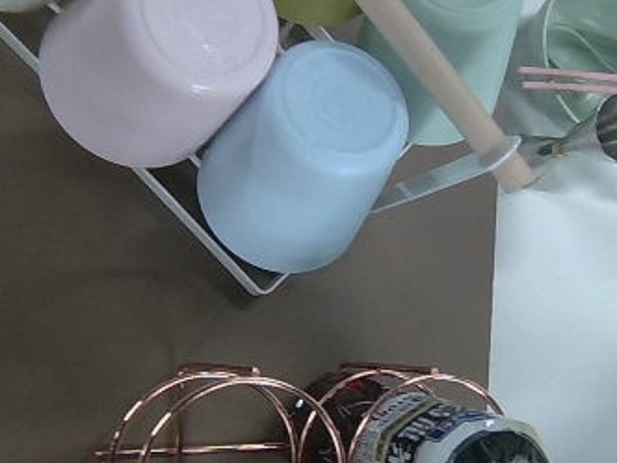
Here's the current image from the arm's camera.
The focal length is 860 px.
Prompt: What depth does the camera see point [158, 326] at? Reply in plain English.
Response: Roughly 45.0 centimeters.

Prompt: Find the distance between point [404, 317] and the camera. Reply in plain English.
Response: Roughly 49.3 centimeters from the viewpoint.

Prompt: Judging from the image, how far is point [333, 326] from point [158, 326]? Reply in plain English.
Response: About 9.4 centimeters apart.

